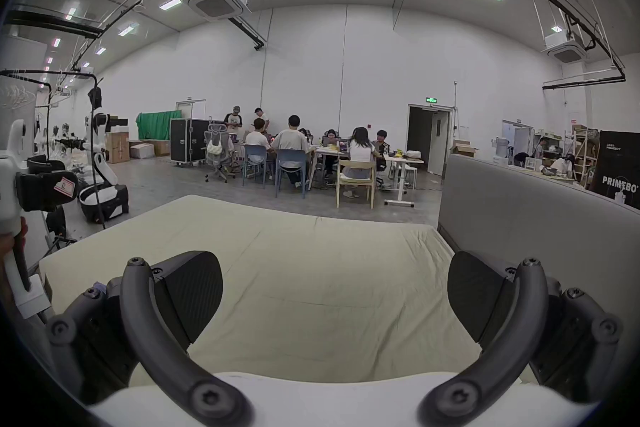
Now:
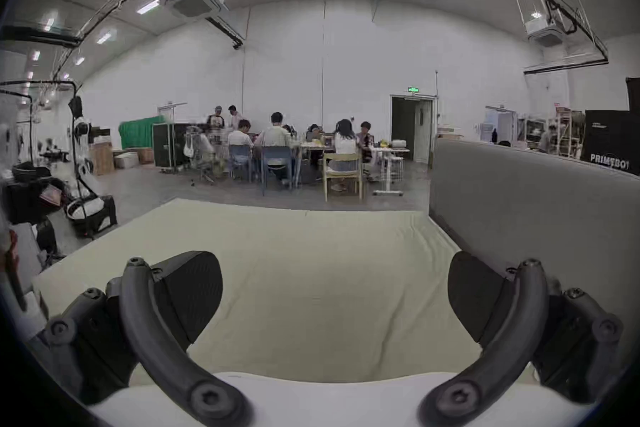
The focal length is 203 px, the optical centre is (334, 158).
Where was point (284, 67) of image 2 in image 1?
[303, 70]
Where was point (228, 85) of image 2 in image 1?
[248, 85]
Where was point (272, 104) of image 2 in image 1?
[291, 107]
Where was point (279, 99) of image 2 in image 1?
[297, 102]
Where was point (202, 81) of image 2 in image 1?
[222, 79]
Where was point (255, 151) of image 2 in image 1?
[271, 153]
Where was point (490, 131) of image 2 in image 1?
[505, 146]
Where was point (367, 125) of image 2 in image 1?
[383, 134]
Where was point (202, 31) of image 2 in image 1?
[224, 31]
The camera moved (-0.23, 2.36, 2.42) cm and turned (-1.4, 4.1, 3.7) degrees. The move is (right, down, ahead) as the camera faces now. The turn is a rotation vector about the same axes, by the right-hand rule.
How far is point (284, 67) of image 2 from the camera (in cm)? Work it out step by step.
Same point in image 1: (303, 70)
Lens distortion: too large to triangulate
Depth by eye ≈ 575.9 cm
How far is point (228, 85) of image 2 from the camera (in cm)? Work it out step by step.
Same point in image 1: (248, 85)
Lens distortion: too large to triangulate
Depth by eye ≈ 582.3 cm
